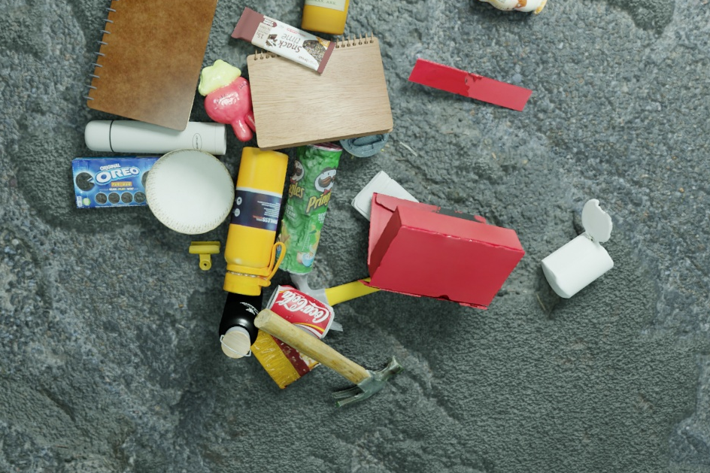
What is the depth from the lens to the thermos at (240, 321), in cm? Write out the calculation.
Edge pixels: (243, 294), (234, 358)
Real span across the view: about 10.2 cm
Span in pixels = sqrt((243 - 234)^2 + (358 - 294)^2) = 65 px
Focal length: about 690 px
Distance from the camera = focal length * real span / span in pixels = 690 * 10.2 / 65 = 108.3 cm
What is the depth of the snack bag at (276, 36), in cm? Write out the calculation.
Edge pixels: (238, 21), (329, 58)
Real span across the view: about 15.5 cm
Span in pixels = sqrt((329 - 238)^2 + (58 - 21)^2) = 98 px
Distance from the camera = focal length * real span / span in pixels = 690 * 15.5 / 98 = 109.1 cm
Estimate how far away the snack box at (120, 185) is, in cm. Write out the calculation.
Edge pixels: (72, 161), (158, 159)
Real span across the view: about 14.4 cm
Span in pixels = sqrt((158 - 72)^2 + (161 - 159)^2) = 86 px
Distance from the camera = focal length * real span / span in pixels = 690 * 14.4 / 86 = 115.5 cm
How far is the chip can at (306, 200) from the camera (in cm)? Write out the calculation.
Edge pixels: (321, 143), (288, 272)
Real span across the view: about 22.1 cm
Span in pixels = sqrt((321 - 288)^2 + (272 - 143)^2) = 133 px
Distance from the camera = focal length * real span / span in pixels = 690 * 22.1 / 133 = 114.7 cm
